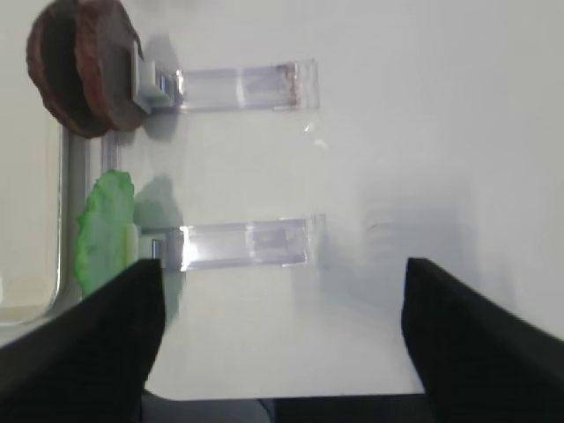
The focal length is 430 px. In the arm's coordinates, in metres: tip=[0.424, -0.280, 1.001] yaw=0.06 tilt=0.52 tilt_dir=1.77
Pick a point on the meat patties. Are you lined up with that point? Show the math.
Meat patties: at (84, 66)
Going straight down, the gripper lands at: (302, 266)
Gap right in the picture ≈ -0.131 m
Gap up in the picture ≈ 0.123 m
Picture right, in the arm's axes = (cos(yaw), sin(yaw)) = (cos(0.06), sin(0.06)) = (0.998, 0.060)
Picture up, in the arm's axes = (-sin(yaw), cos(yaw)) = (-0.060, 0.998)
Move = gap right × picture right + gap up × picture up = -0.131 × (0.998, 0.060) + 0.123 × (-0.060, 0.998) = (-0.138, 0.115) m
New position = tip + move = (0.424, -0.280) + (-0.138, 0.115) = (0.286, -0.165) m
Length of the move = √((-0.138)² + 0.115²) = 0.180 m
Lined up (within 0.02 m)? 0.180 ≥ 0.02, so no
